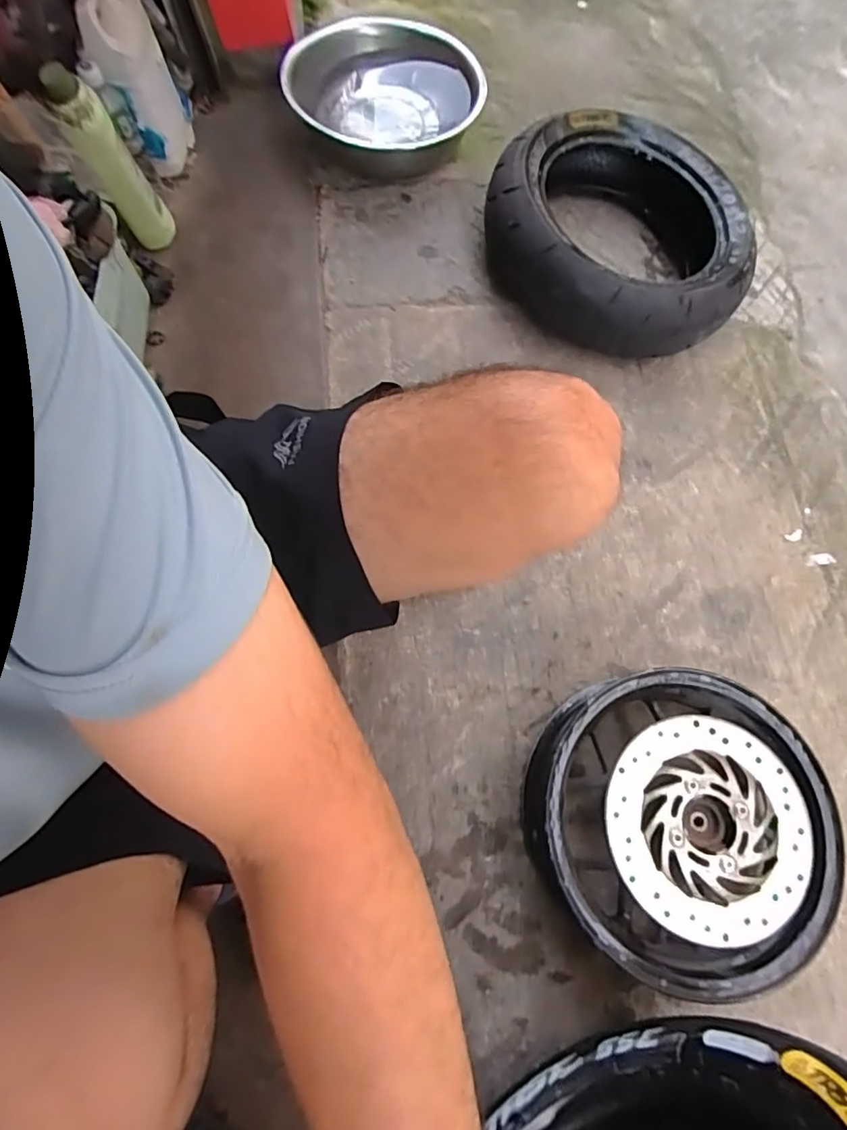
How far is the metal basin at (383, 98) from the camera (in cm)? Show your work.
Opposite edges: (279, 89), (488, 89)
Physical span ≈ 36.9 cm
Span in pixels = 488 - 279 = 209 px
Focal length ≈ 540 px
Distance from the camera = focal length * physical span / span in pixels = 540 * 36.9 / 209 = 95.3 cm
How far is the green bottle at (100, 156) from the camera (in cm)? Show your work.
Opposite edges: (48, 64), (164, 250)
Physical span ≈ 33.2 cm
Span in pixels = sqrt((164 - 48)^2 + (250 - 64)^2) = 219 px
Distance from the camera = focal length * physical span / span in pixels = 540 * 33.2 / 219 = 81.9 cm
